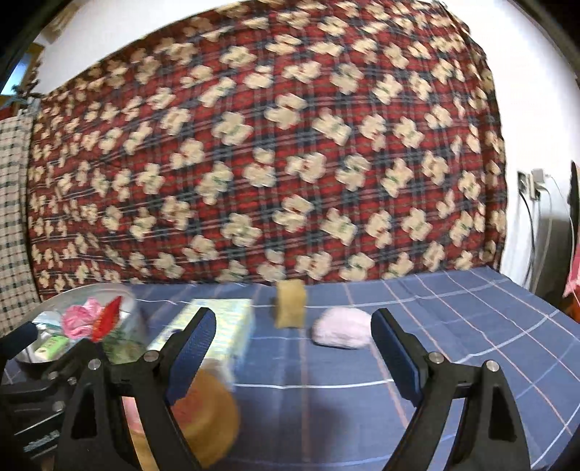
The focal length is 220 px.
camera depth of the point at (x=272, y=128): 38.6cm
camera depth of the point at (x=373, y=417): 15.3cm
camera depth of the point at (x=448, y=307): 32.5cm
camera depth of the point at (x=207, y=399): 13.1cm
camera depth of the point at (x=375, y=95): 37.9cm
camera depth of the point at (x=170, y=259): 46.2cm
